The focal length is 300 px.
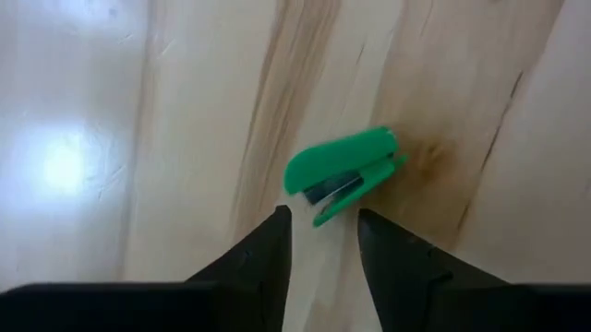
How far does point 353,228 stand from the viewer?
0.12 metres

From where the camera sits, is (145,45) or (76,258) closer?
(145,45)

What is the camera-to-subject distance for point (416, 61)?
104 millimetres

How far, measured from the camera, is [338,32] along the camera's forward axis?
0.11 meters

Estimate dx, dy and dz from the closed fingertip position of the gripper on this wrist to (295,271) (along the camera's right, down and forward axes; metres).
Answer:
(-0.012, 0.026, 0.021)

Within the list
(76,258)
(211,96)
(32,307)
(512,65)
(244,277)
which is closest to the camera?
(32,307)

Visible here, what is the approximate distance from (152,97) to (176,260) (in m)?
0.08

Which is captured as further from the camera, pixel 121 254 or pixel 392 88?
pixel 121 254

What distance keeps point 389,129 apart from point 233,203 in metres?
0.07

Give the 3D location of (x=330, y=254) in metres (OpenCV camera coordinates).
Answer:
(0.013, 0.036, 0.125)

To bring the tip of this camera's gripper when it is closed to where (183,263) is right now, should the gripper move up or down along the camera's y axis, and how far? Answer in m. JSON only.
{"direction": "down", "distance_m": 0.026}

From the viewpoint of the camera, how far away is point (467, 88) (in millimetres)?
103

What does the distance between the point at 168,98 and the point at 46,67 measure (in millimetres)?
65

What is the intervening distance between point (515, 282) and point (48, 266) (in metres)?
0.23

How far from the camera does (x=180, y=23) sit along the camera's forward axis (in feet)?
0.39

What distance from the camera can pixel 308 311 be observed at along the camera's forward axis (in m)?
0.13

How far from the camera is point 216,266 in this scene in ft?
0.21

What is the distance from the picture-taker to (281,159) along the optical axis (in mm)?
122

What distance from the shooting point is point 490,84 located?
0.10m

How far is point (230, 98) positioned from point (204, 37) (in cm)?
2.6

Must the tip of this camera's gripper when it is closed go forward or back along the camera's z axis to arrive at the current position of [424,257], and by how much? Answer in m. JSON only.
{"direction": "back", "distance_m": 0.041}

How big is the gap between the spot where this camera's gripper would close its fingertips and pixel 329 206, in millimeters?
6

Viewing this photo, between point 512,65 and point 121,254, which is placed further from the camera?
point 121,254

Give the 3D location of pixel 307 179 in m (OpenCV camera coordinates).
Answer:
(0.003, 0.004, 0.099)

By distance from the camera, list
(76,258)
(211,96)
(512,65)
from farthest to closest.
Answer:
(76,258)
(211,96)
(512,65)

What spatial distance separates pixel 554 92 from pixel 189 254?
6.17 inches

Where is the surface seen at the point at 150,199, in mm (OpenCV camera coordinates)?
(-69, 14, 139)
